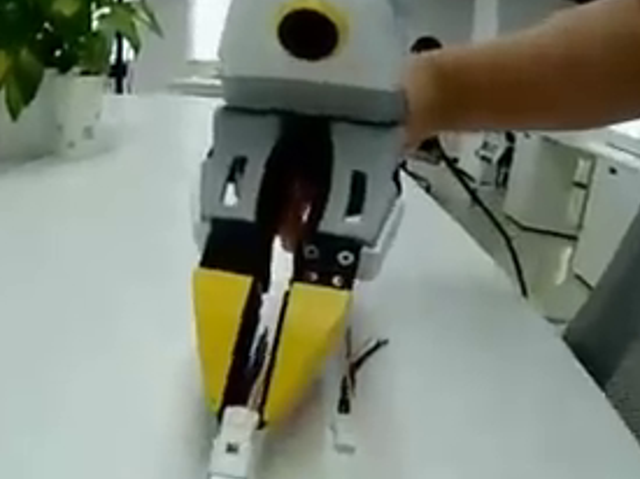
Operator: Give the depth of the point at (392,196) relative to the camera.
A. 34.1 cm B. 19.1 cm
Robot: B
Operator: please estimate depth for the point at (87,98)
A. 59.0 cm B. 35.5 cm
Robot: A
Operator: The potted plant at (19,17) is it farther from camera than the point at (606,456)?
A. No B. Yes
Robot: B
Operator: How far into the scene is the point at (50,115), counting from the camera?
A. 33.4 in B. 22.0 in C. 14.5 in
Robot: B
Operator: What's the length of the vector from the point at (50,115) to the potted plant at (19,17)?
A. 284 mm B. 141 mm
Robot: B
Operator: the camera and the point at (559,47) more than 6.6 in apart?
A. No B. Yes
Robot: B
